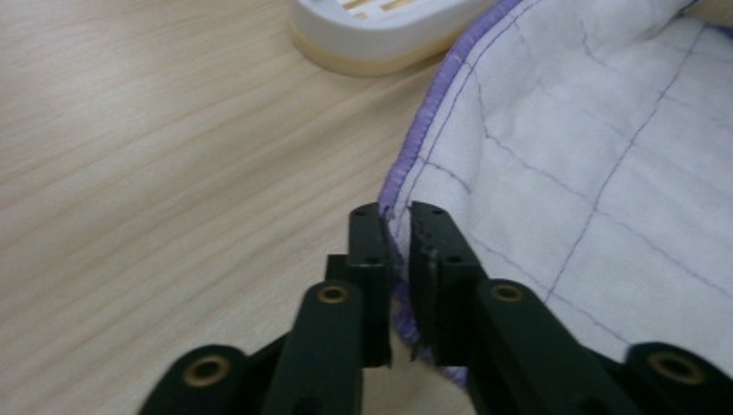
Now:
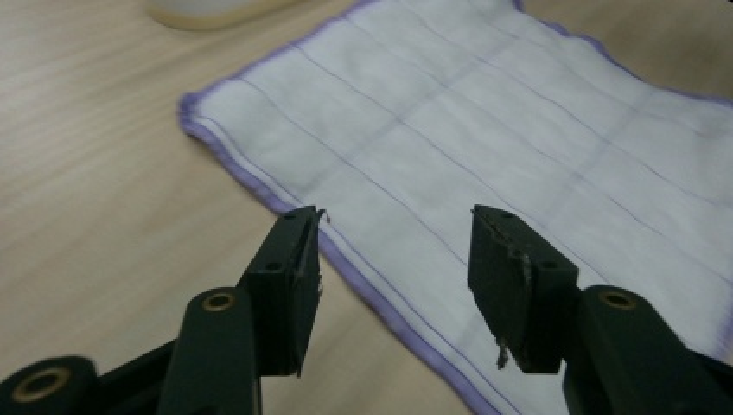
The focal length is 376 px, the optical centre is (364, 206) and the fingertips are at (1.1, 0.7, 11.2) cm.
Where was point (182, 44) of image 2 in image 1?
[344, 95]
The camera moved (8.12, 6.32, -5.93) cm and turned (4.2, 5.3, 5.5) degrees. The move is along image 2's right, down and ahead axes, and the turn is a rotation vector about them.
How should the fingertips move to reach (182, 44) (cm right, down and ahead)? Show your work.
In image 1: (344, 95)
Lens distortion: small
With the camera's turn undone = (344, 95) rotated by (-4.2, -5.3, -5.5) degrees = (300, 127)
Parallax in x = 300 - 182 = 118 px
Pixels from centre = 300 - 364 = -64 px
Depth = (focal length * move right - pixels from centre * move ahead) / parallax = (376 * 8.12 - (-64) * (-5.93)) / 118 = (3053.12 - 379.52) / 118 = 2673.6 / 118 = 22.7 cm
Right of the camera: about -11.1 cm
Down from the camera: about -9.9 cm
Offset = (right, down, depth) - fingertips = (-11.1, -9.9, 22.7) - (1.1, 0.7, 11.2) = (-12.2, -10.6, 11.5) cm
Is that point where the fingertips would close? no
